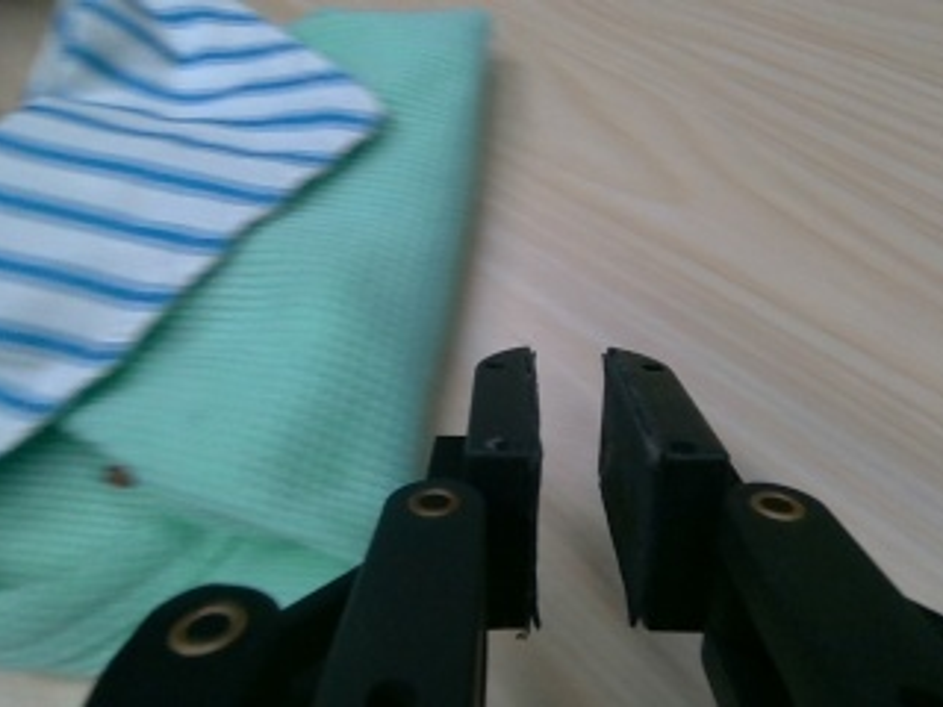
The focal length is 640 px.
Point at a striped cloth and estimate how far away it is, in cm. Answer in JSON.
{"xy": [184, 116], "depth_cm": 19.1}
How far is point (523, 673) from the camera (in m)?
0.115
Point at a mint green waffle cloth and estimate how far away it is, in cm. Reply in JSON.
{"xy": [254, 419], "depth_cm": 12.7}
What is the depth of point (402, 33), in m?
0.193
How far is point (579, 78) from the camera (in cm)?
19.3
